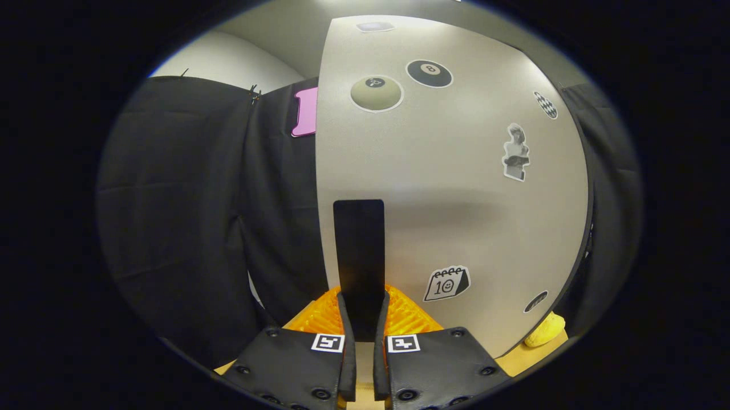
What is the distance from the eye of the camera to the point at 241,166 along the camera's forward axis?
473mm

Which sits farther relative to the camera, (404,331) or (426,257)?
(426,257)

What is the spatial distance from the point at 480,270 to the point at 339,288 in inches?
4.78

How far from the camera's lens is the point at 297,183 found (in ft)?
1.770

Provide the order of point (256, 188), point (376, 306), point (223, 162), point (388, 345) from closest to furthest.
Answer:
point (388, 345) → point (376, 306) → point (223, 162) → point (256, 188)

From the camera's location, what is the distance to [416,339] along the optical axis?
6.4cm

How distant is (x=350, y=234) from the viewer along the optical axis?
0.113 meters

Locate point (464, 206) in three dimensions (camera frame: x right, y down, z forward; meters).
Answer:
(0.076, -0.002, 0.127)

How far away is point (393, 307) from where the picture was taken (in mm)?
100

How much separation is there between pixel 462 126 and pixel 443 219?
0.090m

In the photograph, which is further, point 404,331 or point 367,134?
point 367,134

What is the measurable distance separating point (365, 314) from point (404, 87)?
0.213 meters

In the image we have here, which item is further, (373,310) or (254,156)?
(254,156)

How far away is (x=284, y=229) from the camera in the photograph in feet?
1.831

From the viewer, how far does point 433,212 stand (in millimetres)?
129

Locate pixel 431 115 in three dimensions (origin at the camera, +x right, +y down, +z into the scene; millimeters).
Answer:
(54, -88, 125)

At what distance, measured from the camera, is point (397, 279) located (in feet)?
0.448

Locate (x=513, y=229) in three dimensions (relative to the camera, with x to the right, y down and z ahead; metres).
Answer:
(0.131, 0.020, 0.123)

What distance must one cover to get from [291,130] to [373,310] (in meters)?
0.622

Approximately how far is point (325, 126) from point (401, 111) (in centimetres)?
6.3

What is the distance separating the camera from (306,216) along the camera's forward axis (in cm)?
55.5

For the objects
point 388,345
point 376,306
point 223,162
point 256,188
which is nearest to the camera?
point 388,345

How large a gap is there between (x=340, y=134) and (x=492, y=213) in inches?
5.63
